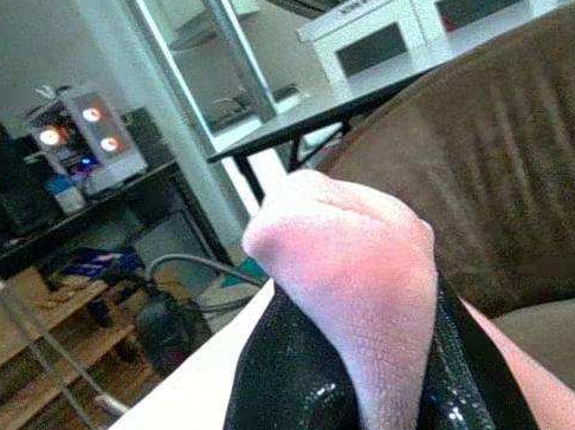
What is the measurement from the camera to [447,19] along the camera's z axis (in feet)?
4.185

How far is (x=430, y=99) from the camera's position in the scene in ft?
2.250

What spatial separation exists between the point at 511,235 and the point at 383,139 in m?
0.220

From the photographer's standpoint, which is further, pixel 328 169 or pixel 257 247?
pixel 328 169

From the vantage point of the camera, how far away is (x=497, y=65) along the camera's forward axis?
0.637 m

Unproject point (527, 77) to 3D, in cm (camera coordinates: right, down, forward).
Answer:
(31.2, -17.9, 60.2)

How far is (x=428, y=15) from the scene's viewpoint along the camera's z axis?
1.298m

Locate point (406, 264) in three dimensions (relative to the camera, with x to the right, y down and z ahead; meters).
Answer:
(0.016, 0.007, 0.062)

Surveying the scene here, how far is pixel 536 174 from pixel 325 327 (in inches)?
24.15

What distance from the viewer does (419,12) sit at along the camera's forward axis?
4.296 ft

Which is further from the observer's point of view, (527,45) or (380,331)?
(527,45)

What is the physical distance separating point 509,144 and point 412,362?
622 mm

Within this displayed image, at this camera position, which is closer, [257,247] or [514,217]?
[257,247]

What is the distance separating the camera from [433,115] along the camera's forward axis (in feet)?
2.197

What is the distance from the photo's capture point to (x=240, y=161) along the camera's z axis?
107.9 cm

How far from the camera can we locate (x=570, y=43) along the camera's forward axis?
22.61 inches

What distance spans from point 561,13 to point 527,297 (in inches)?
14.37

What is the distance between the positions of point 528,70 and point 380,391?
65.9 cm

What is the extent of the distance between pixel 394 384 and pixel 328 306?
0.012 m

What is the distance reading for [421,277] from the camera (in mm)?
63

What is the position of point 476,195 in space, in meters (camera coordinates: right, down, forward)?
(0.254, -0.026, 0.627)
